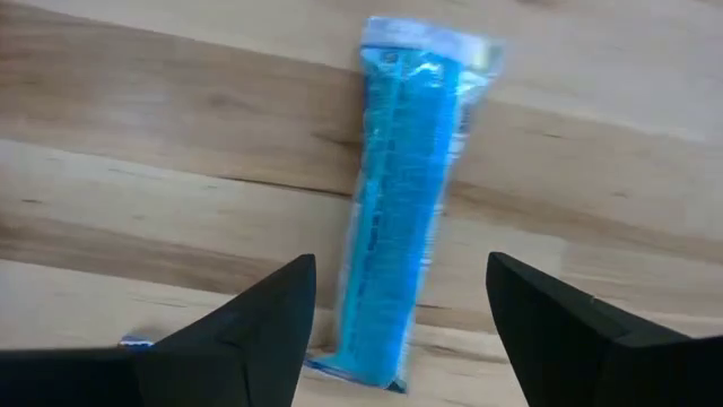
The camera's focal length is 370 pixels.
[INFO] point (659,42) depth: 12.8 cm.
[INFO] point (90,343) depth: 15.0 cm.
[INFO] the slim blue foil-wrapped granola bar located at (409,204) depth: 11.7 cm.
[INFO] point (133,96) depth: 12.7 cm.
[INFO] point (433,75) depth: 11.1 cm.
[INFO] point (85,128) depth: 13.0 cm.
